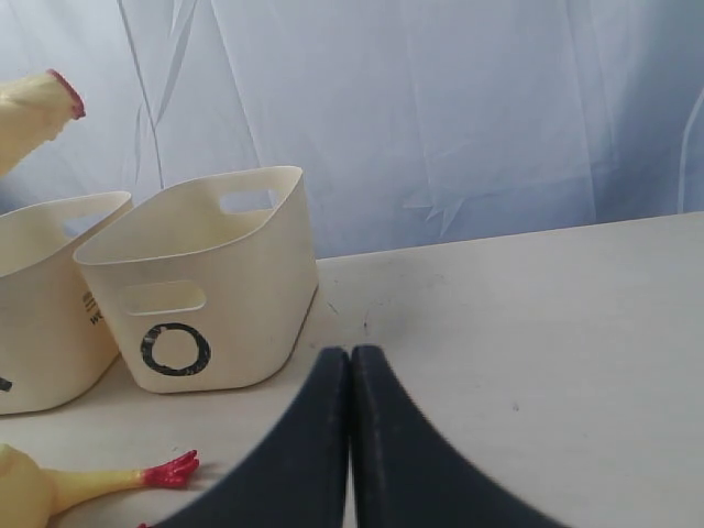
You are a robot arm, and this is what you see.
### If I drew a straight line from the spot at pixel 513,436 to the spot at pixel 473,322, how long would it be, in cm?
15.3 centimetres

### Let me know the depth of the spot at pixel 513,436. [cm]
39.3 centimetres

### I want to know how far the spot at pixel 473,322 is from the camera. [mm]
534 millimetres

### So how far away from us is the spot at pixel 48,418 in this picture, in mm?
516 millimetres

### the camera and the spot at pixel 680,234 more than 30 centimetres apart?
yes

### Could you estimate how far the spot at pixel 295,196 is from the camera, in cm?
56.1 centimetres

